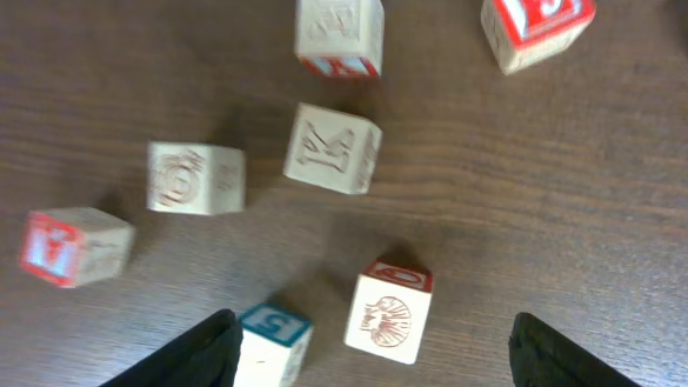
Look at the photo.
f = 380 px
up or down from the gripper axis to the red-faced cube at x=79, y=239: down
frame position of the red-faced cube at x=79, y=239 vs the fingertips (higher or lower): higher
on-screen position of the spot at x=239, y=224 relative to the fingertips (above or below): above
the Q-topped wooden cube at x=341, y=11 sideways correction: 1.3 centimeters to the left
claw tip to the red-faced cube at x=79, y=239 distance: 16.4 centimeters
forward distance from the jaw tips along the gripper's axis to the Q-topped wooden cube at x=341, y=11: 10.0 centimeters
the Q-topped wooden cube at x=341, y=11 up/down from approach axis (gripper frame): 7.4 centimeters up
